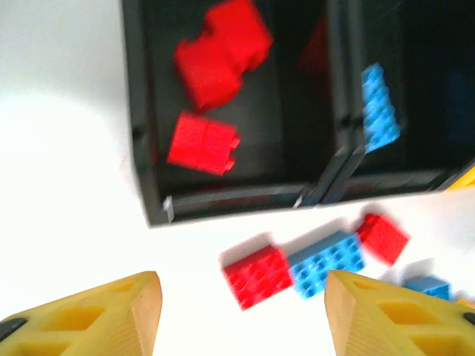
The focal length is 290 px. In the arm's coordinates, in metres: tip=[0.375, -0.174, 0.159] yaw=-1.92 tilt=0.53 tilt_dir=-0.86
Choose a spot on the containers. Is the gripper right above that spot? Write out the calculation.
Containers: pixel (223, 202)
Spot straight below the gripper: (194, 224)
Offset right in the image ≈ 0.014 m
Offset up in the image ≈ 0.019 m
Image right, in the arm's axes = (cos(yaw), sin(yaw)) = (cos(-1.92), sin(-1.92)) = (-0.342, -0.940)
Image up, in the arm's axes = (-sin(yaw), cos(yaw)) = (0.940, -0.342)
Move = offset right × image right + offset up × image up = 0.014 × (-0.342, -0.940) + 0.019 × (0.940, -0.342) = (0.013, -0.020) m
Target = tip + move = (0.375, -0.174) + (0.013, -0.020) = (0.388, -0.194) m
Length of the move = √(0.013² + (-0.020)²) = 0.024 m
Lined up (within 0.02 m)? 0.024 ≥ 0.02, so no
